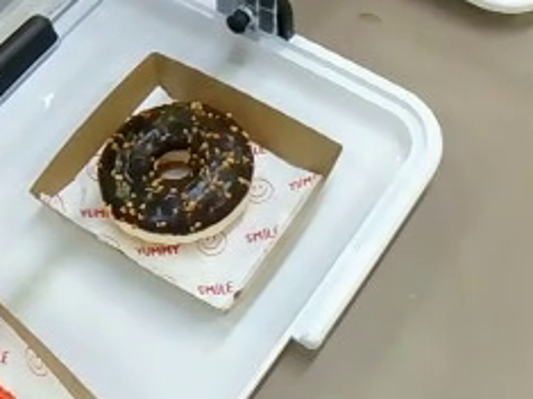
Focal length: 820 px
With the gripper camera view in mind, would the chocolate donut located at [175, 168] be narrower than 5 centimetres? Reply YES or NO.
NO.
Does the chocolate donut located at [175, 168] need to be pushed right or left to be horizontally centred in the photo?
Right.
